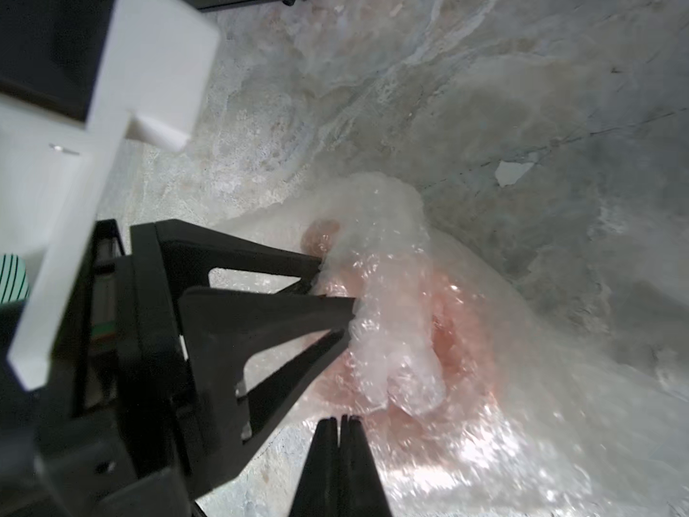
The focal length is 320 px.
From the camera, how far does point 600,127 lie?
18.3cm

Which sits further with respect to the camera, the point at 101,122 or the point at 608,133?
the point at 608,133

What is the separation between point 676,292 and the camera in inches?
6.65

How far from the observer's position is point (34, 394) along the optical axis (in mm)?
81

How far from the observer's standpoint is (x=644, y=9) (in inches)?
6.87

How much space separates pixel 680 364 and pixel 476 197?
0.128 meters

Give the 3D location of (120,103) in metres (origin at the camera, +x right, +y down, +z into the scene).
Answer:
(-0.049, -0.032, 0.068)

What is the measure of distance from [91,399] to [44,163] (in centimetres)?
5.2

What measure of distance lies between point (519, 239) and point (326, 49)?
0.208 metres

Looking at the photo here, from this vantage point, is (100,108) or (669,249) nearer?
(100,108)

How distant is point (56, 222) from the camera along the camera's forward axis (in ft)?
0.242

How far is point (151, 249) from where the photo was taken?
0.112 m

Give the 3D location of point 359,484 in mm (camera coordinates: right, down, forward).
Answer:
(3, 45, 70)

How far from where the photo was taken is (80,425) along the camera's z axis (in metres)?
0.069

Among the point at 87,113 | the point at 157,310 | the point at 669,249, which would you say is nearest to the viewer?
the point at 87,113

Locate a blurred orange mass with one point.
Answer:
(457, 332)

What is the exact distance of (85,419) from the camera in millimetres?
70

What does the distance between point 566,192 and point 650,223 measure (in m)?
0.040
